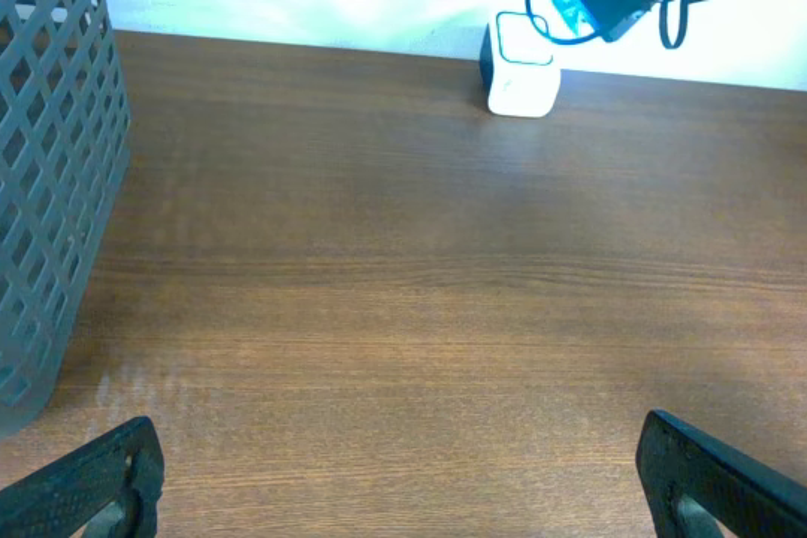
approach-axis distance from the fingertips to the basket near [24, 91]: 22.3cm
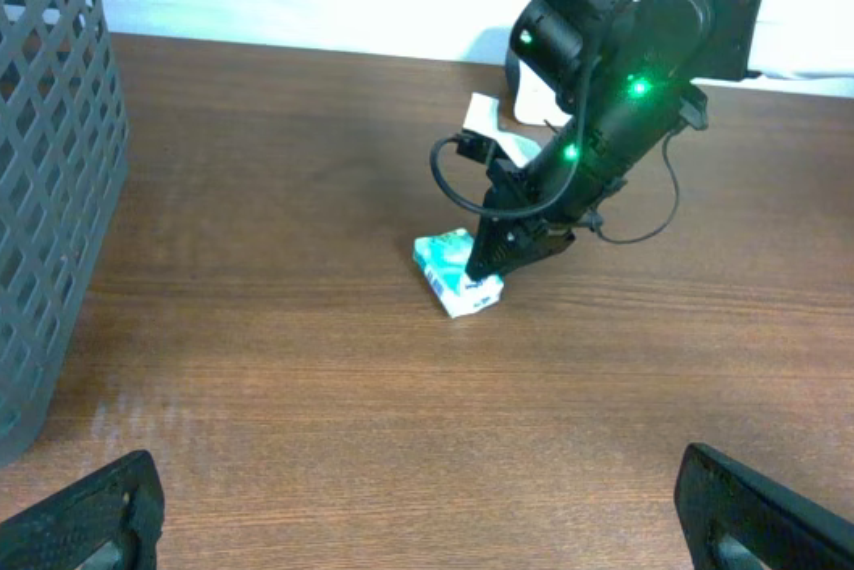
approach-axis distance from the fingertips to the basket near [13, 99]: 22.2cm
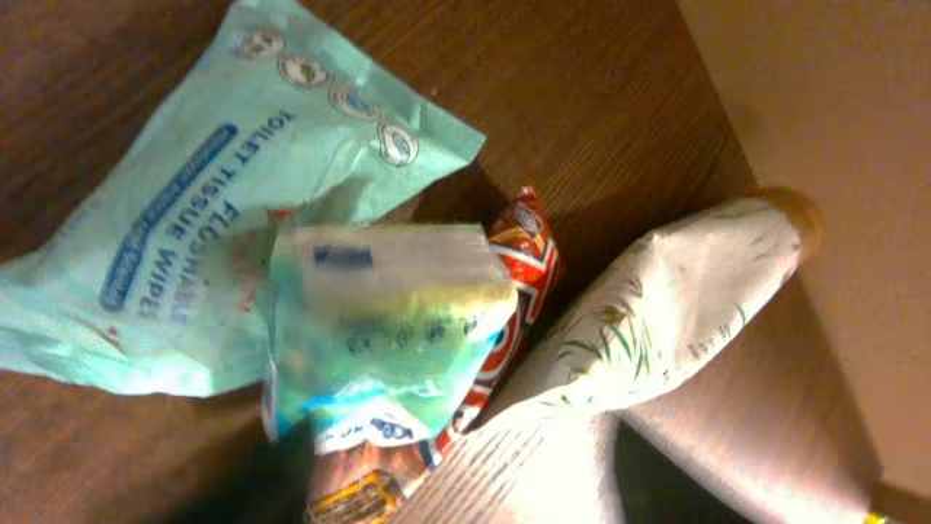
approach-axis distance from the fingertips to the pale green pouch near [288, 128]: 4.3cm
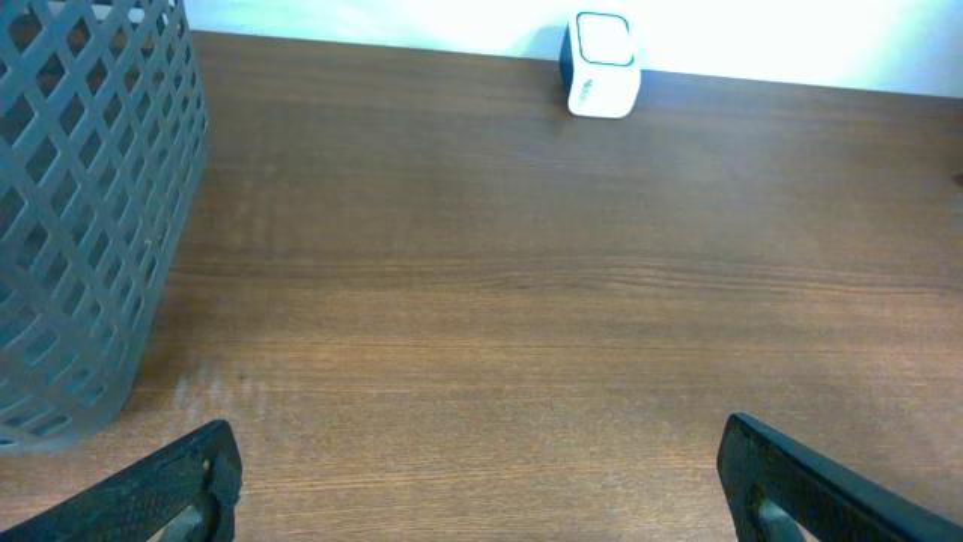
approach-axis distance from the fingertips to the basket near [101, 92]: 22.3cm
